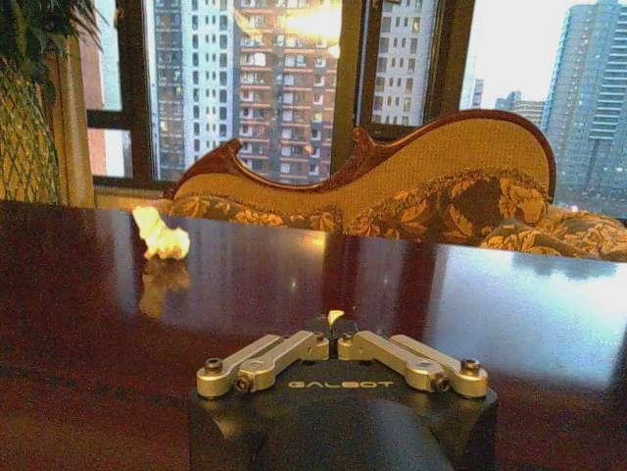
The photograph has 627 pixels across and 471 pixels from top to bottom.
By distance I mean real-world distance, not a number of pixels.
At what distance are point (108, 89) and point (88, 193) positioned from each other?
2.010ft

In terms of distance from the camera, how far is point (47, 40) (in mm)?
1560

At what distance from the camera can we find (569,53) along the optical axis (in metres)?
1.763

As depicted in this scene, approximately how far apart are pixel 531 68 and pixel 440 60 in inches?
16.67

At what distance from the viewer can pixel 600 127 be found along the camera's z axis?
1803 mm

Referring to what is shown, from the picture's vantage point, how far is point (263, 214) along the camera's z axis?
1.422 m

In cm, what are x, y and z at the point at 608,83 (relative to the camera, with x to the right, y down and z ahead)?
(139.2, -70.5, 175.9)

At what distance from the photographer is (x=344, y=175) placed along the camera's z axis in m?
1.512

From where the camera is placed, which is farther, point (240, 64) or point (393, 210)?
point (240, 64)

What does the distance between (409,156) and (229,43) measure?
1.257m

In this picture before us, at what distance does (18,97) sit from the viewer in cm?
156.6

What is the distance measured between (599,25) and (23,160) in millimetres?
2649

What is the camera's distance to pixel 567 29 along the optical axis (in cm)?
174.5

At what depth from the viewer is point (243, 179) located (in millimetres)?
1566

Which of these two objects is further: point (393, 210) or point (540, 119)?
point (540, 119)

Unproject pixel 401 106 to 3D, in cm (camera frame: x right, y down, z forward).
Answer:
(47.3, -66.3, 194.8)

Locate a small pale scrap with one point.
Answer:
(335, 315)
